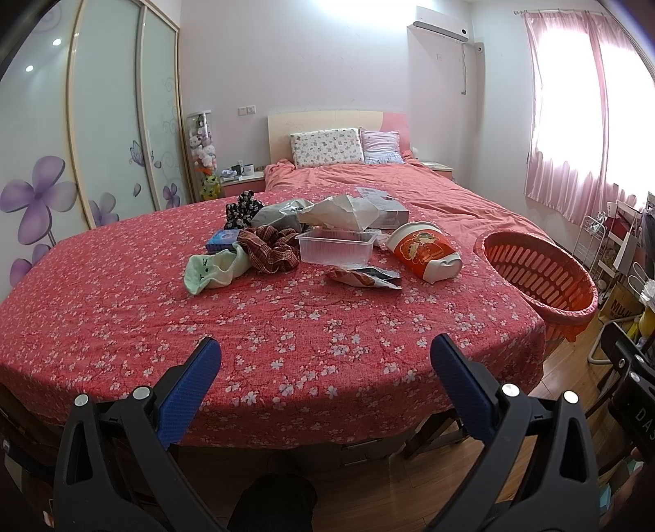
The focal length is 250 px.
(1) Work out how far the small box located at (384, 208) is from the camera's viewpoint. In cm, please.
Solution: about 39.6cm
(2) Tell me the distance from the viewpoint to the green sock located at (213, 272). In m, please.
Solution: about 0.290m
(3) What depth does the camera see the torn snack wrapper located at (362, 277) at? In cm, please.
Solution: about 27.1cm
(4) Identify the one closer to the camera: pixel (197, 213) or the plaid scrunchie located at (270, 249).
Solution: the plaid scrunchie located at (270, 249)
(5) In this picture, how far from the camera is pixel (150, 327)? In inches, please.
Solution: about 9.0in
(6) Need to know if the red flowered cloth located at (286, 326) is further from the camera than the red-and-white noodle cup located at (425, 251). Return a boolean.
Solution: false
